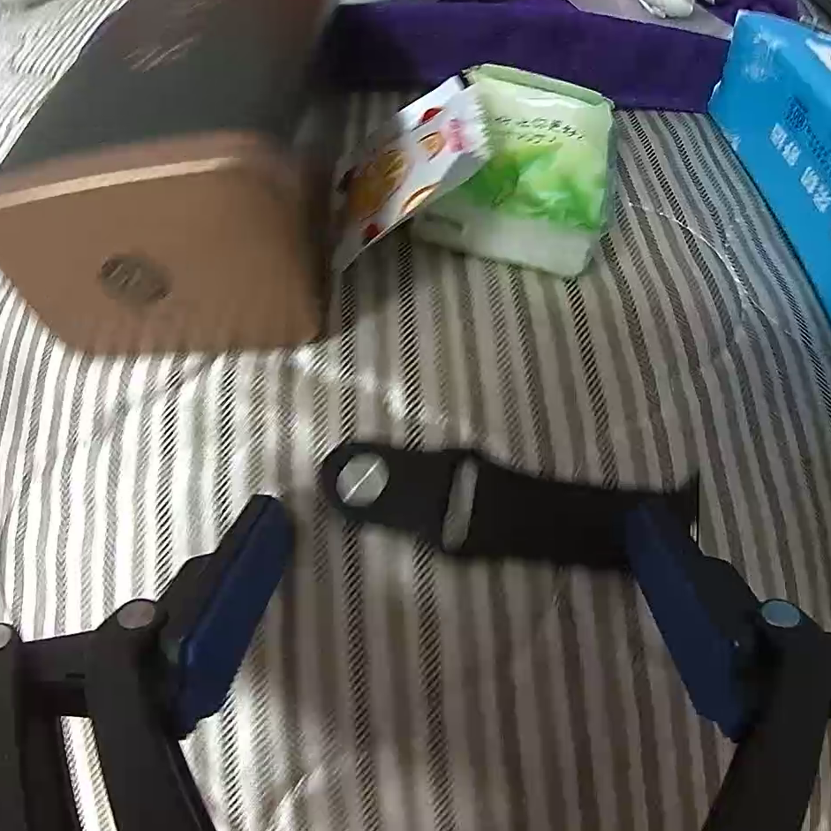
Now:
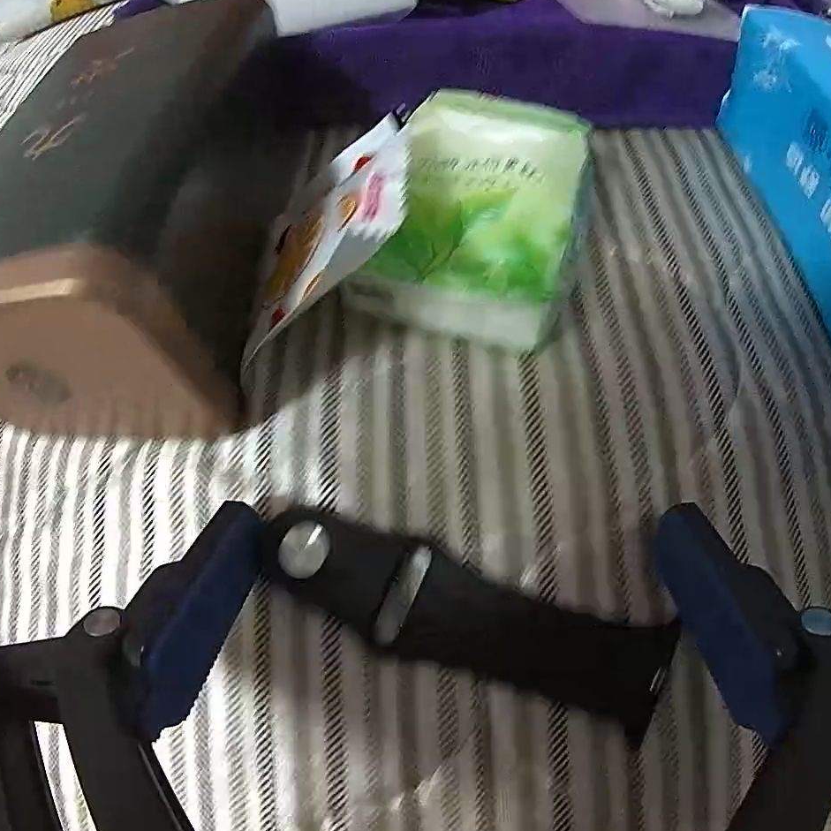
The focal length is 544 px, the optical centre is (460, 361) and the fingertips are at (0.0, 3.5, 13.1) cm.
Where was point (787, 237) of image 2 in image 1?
[770, 200]
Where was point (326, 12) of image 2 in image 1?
out of view
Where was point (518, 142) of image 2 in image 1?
[557, 108]
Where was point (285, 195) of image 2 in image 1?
[341, 145]
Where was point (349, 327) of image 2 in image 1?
[415, 254]
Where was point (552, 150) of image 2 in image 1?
[586, 116]
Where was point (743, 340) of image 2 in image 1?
[741, 278]
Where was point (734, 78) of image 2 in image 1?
[725, 70]
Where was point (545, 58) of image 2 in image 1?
[569, 43]
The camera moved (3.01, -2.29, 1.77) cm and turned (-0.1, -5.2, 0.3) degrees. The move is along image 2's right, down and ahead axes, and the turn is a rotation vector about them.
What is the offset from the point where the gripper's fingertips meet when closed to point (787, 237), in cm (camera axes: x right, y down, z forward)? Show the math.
Same point in image 1: (770, 200)
Lens distortion: too large to triangulate
Depth ≈ 15.0 cm
Right of the camera ≈ 10.6 cm
Down from the camera ≈ -4.1 cm
Offset = (right, down, depth) - fingertips = (10.6, -4.1, 15.0) - (0.0, 3.5, 13.1) = (10.6, -7.6, 1.9) cm
Between the fingers? no
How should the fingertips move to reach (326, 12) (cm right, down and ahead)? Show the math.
Same point in image 1: out of view, so can't triangulate
Depth ≈ 16.3 cm
Right of the camera ≈ -4.9 cm
Down from the camera ≈ -12.7 cm
Offset = (right, down, depth) - fingertips = (-4.9, -12.7, 16.3) - (0.0, 3.5, 13.1) = (-4.9, -16.2, 3.2) cm
Between the fingers? no
